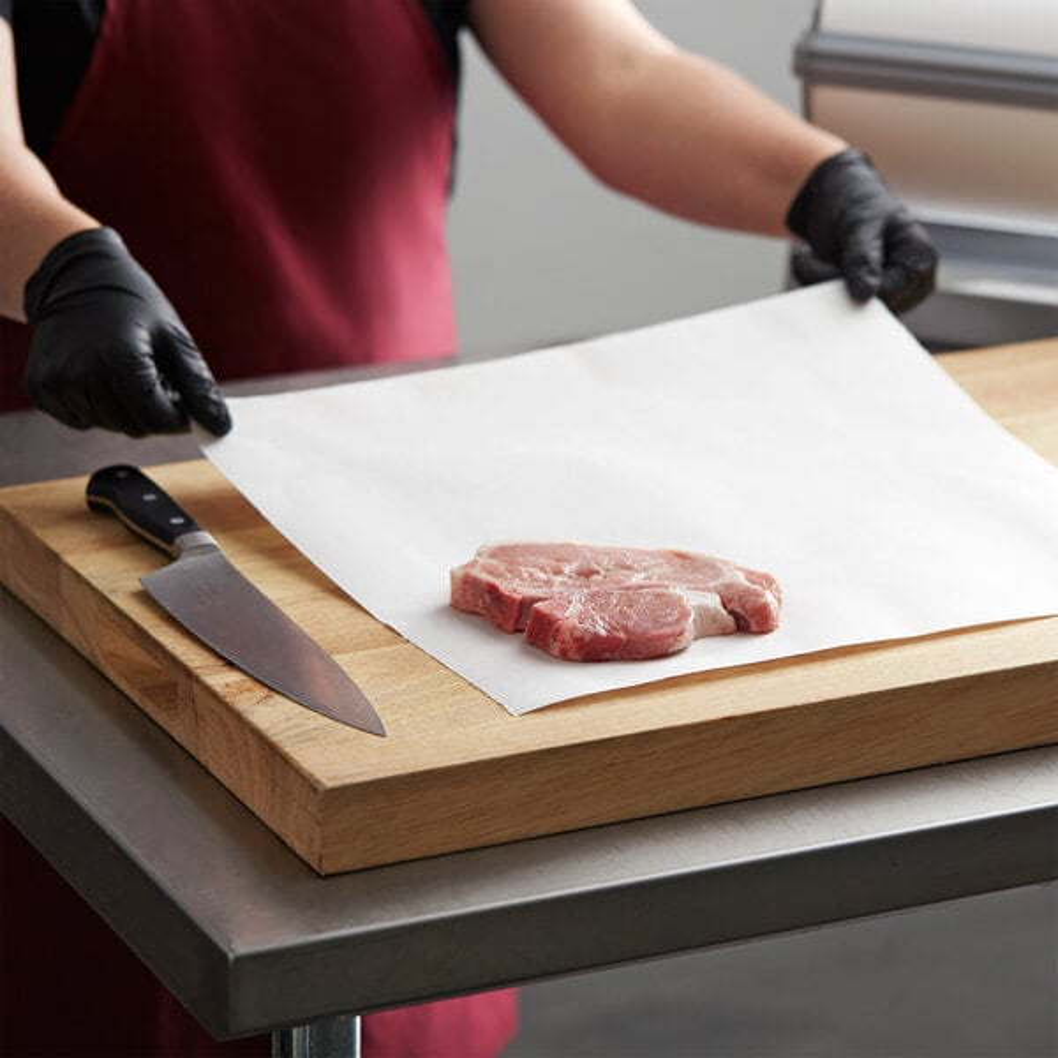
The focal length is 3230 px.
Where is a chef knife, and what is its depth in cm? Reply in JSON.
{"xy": [228, 603], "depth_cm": 181.2}
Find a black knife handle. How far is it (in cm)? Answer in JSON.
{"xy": [140, 506], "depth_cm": 192.4}
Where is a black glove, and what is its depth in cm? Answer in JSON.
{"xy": [113, 344], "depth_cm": 197.1}
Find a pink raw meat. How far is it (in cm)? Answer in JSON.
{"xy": [610, 596], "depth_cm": 178.3}
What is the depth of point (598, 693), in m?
1.720
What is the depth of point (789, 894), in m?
1.668
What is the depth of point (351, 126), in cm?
249.6
